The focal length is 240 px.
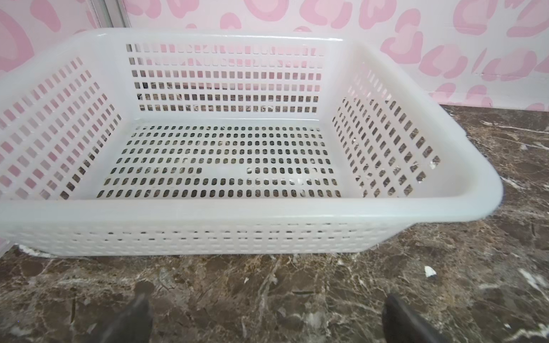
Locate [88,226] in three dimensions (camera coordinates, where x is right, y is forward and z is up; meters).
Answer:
(-0.090, 0.112, -0.025)

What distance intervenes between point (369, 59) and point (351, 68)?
0.105 ft

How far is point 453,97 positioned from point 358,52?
274mm

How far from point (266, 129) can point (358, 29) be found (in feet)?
0.73

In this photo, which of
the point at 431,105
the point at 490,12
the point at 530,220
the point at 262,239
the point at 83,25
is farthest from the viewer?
the point at 490,12

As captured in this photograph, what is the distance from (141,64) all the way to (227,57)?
110mm

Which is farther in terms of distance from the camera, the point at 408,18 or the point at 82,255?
the point at 408,18

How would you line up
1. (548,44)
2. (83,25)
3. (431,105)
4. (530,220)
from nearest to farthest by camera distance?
1. (431,105)
2. (530,220)
3. (83,25)
4. (548,44)

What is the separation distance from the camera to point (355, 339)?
17.3cm

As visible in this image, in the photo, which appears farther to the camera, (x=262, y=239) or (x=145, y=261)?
(x=145, y=261)

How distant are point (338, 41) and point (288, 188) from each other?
185 mm

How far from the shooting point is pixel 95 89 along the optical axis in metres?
0.27

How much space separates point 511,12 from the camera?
1.198 feet

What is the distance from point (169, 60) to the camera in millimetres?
298

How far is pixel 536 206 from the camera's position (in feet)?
0.89

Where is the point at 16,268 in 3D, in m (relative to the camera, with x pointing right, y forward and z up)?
(-0.214, 0.187, -0.075)

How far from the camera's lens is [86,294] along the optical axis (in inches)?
7.04

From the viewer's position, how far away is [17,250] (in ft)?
0.65

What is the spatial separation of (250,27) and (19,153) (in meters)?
0.34

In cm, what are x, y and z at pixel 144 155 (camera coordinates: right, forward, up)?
(-15.6, 27.9, 1.7)

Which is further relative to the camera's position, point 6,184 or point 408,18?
point 408,18

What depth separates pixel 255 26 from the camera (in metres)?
0.39

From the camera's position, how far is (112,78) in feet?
0.96
